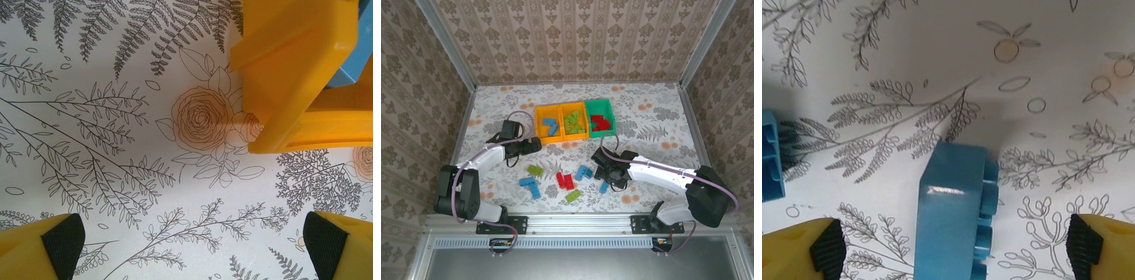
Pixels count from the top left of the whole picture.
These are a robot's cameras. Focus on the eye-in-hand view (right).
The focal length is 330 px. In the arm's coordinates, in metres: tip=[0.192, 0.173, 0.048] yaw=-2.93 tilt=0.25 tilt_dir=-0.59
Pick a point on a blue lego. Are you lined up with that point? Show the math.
Blue lego: pixel (951, 224)
Spot straight below the gripper: (958, 219)
Error right in the image ≈ -0.002 m
Error up in the image ≈ -0.002 m
Image right, in the arm's axes = (cos(yaw), sin(yaw)) = (cos(-2.93), sin(-2.93)) = (-0.978, -0.210)
Image up, in the arm's axes = (-sin(yaw), cos(yaw)) = (0.210, -0.978)
Move = error right × image right + error up × image up = -0.002 × (-0.978, -0.210) + (-0.002) × (0.210, -0.978) = (0.002, 0.002) m
Target = tip + move = (0.192, 0.173) + (0.002, 0.002) = (0.194, 0.175) m
Length of the move = √(0.002² + 0.002²) = 0.003 m
Lined up (within 0.02 m)? 0.003 < 0.02, so yes
